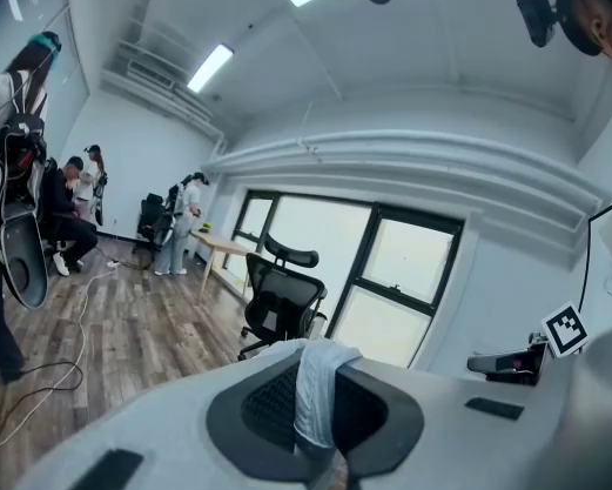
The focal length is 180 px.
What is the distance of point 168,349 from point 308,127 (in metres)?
2.88

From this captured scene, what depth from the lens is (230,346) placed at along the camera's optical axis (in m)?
1.33

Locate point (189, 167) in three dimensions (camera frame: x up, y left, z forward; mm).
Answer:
(1653, 2386, 3174)

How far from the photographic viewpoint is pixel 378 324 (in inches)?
64.78

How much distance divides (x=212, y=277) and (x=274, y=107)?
126.51 inches

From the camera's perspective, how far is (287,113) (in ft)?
8.64

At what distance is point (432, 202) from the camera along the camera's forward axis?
1361 mm

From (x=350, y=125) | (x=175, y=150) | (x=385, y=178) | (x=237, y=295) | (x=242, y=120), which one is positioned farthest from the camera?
(x=242, y=120)

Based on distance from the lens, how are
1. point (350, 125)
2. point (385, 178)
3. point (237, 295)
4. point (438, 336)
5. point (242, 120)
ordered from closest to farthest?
1. point (438, 336)
2. point (385, 178)
3. point (350, 125)
4. point (237, 295)
5. point (242, 120)

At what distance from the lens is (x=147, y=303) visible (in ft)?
4.37

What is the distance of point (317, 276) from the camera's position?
219.1 cm

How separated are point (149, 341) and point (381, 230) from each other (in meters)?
2.34

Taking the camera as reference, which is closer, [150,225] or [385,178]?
[385,178]

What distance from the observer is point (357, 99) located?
189.8 centimetres

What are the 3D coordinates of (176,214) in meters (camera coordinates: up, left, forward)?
(0.465, 1.824, 2.188)

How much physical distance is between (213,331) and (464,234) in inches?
93.43

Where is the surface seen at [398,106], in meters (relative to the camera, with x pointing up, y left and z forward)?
(1.534, -1.005, 1.573)

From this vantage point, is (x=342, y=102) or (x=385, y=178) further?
(x=342, y=102)

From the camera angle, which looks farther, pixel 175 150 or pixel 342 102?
pixel 175 150

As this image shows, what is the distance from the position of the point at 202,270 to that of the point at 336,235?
2473 mm

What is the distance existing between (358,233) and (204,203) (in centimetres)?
317.3

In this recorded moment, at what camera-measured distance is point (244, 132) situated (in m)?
3.35

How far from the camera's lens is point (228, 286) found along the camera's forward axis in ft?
8.72
